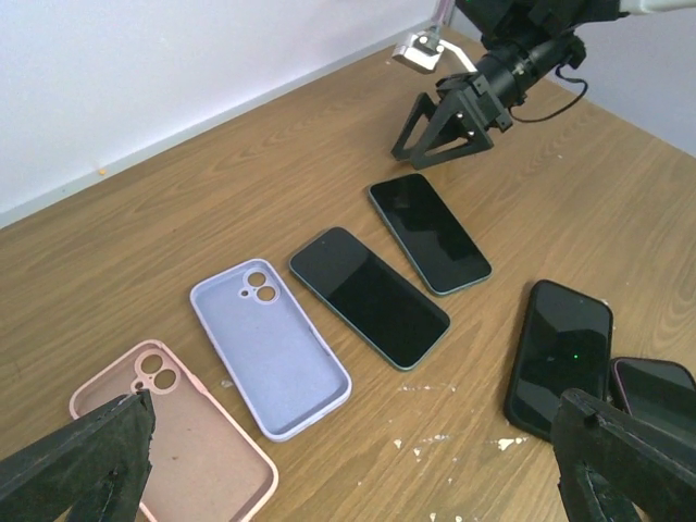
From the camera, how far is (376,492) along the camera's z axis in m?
0.297

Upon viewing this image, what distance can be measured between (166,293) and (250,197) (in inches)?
5.23

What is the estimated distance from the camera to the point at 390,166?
0.496 meters

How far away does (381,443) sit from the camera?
1.038 ft

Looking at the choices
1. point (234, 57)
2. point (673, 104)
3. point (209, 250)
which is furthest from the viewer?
point (673, 104)

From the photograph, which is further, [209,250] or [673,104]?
[673,104]

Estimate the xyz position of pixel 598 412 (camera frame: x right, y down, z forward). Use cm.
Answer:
(4.6, 2.7, 7.7)

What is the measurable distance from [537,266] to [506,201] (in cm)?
9.1

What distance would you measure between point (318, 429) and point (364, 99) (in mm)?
427

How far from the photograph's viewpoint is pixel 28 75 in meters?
0.358

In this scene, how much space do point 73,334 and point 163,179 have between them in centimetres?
18.2

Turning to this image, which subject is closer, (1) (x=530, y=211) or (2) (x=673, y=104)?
(1) (x=530, y=211)

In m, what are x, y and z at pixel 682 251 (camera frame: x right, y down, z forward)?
(0.373, -0.015, 0.469)

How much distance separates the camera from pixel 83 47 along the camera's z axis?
376mm

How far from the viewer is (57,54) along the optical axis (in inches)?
14.36

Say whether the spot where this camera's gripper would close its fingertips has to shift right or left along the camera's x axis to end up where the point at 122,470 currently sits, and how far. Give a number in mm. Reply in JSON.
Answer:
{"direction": "left", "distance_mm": 45}

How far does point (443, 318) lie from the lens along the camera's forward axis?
1.233ft

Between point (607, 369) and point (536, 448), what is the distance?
9.9 cm

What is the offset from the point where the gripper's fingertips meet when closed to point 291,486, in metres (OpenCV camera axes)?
(-0.038, 0.119, 0.198)

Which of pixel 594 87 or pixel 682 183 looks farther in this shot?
pixel 594 87

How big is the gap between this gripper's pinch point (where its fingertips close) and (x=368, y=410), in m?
0.247

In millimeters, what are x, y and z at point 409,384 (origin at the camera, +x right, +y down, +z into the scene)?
(51, 96, 345)

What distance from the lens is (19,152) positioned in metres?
0.390

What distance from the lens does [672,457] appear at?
61mm

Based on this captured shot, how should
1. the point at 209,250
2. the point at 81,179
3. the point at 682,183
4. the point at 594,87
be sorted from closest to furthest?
the point at 209,250 < the point at 81,179 < the point at 682,183 < the point at 594,87

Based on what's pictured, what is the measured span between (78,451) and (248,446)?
0.823 feet

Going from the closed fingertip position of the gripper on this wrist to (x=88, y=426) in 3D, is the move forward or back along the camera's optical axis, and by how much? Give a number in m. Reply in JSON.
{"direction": "back", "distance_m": 0.021}
